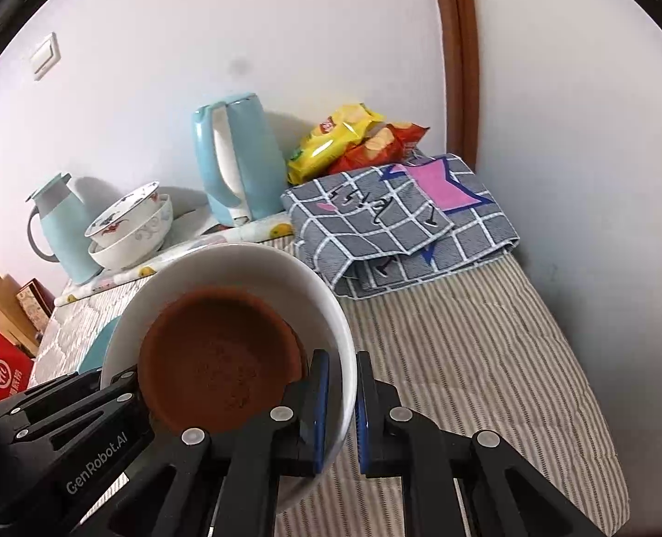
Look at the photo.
- the spot at <499, 273> depth estimate: 30 centimeters
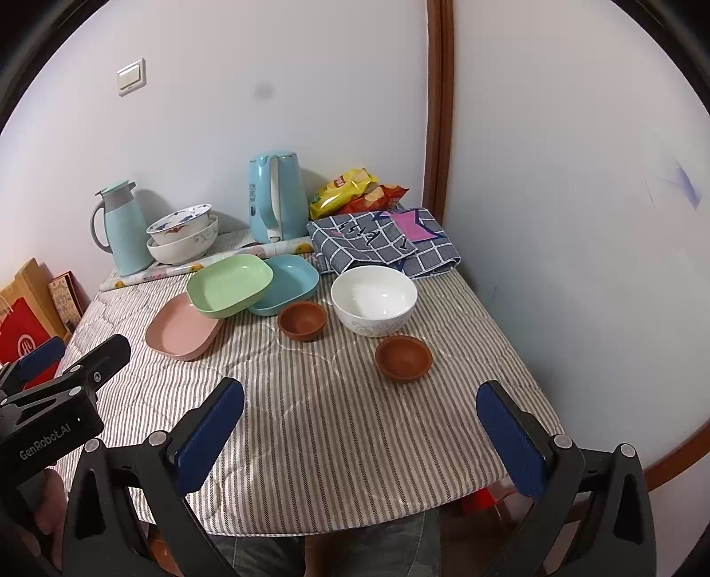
- the spot at <508, 186> depth estimate: 46 centimeters
